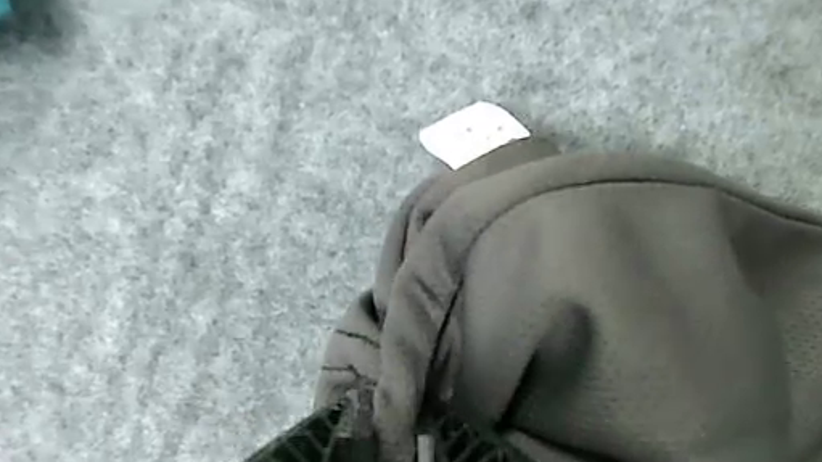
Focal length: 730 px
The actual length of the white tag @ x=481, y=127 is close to 1.7 cm.
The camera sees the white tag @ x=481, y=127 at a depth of 13.7 cm.
